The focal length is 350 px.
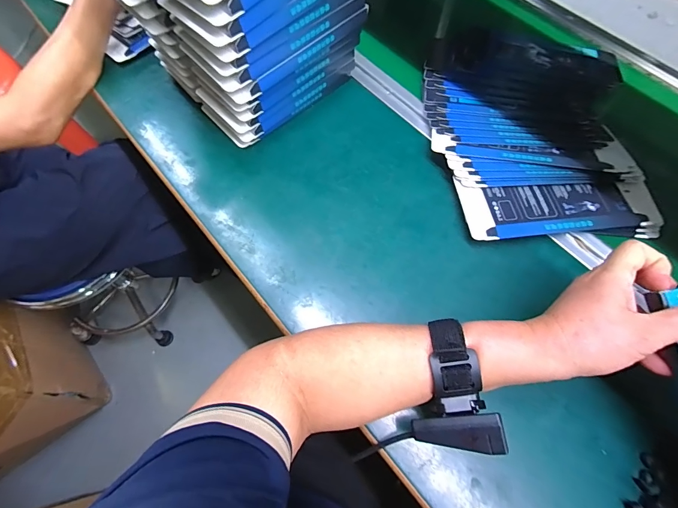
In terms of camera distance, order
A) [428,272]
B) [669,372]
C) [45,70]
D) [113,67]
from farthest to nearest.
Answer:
[113,67] → [45,70] → [428,272] → [669,372]

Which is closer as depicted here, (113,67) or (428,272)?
(428,272)

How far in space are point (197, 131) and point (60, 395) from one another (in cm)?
73.8

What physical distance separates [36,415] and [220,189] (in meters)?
0.745

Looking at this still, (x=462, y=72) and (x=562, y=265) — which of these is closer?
(x=562, y=265)

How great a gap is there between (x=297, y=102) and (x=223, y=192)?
15.1 cm

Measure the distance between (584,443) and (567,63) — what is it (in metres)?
0.494

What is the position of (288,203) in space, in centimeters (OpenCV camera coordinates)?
(-6.1, -6.1, 42.0)

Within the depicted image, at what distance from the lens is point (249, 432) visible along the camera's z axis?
0.754ft

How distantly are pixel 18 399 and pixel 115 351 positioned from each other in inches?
12.52

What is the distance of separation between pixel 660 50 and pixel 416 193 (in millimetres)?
230

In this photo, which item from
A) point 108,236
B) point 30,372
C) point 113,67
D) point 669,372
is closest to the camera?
point 669,372

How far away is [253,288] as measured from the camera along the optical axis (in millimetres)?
378

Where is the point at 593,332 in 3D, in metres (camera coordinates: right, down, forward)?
(0.178, 0.055, 0.245)

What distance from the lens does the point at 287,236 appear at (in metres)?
0.404

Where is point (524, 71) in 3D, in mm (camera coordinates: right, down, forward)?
(259, -254, 487)

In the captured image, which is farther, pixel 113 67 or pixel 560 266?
pixel 113 67

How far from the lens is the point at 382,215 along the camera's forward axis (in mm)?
410

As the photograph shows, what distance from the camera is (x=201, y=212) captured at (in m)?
0.409

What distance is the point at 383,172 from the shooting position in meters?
0.432

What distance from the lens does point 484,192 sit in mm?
406

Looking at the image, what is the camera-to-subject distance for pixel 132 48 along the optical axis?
512 mm

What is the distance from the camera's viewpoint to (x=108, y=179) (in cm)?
60.1
